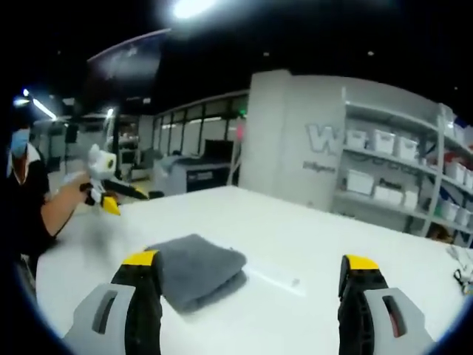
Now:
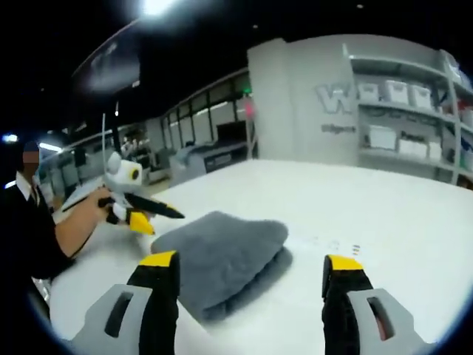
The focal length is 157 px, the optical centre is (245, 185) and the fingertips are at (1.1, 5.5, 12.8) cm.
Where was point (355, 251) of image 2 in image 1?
[294, 284]
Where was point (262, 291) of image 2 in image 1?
[223, 297]
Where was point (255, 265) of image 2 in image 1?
[219, 278]
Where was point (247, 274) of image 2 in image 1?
[214, 283]
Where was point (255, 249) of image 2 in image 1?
[221, 268]
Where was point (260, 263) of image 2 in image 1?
[223, 278]
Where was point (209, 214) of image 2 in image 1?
[189, 235]
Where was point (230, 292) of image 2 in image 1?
[202, 293]
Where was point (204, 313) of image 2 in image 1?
[183, 304]
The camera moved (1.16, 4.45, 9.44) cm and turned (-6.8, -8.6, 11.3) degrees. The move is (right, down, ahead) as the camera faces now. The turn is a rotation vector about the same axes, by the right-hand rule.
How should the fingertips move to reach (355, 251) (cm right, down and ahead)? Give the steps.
Match in image 1: (294, 284)
Lens distortion: too large to triangulate
Estimated depth ≈ 20.0 cm
Right of the camera ≈ 18.7 cm
Down from the camera ≈ 11.3 cm
Offset = (right, down, depth) − fingertips = (18.7, 11.3, 20.0) − (1.1, 5.5, 12.8) = (17.6, 5.8, 7.2) cm
Between the fingers? no
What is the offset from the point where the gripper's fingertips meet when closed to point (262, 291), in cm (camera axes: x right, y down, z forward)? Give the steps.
Match in image 1: (223, 297)
Lens distortion: too large to triangulate
Estimated depth ≈ 17.4 cm
Right of the camera ≈ 2.3 cm
Down from the camera ≈ 14.2 cm
Offset = (right, down, depth) − fingertips = (2.3, 14.2, 17.4) − (1.1, 5.5, 12.8) = (1.2, 8.7, 4.6) cm
Between the fingers? no
